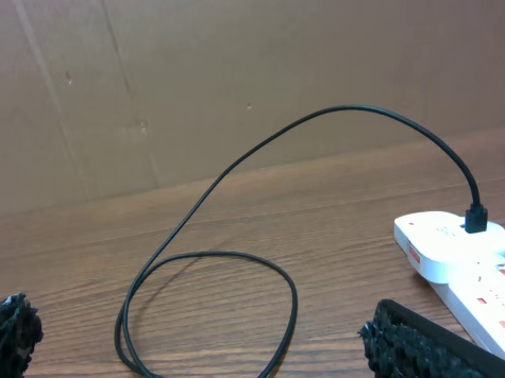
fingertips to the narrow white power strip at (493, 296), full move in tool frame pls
Shift 21.6 cm right, 11.0 cm down and 13.1 cm forward.
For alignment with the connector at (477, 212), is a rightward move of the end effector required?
yes
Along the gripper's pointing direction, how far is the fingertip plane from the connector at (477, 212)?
Roughly 16.5 cm ahead of the tips.
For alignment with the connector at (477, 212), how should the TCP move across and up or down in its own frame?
The alignment correction needed for the connector at (477, 212) in the gripper's own frame is 21.1 cm right and 5.6 cm down.
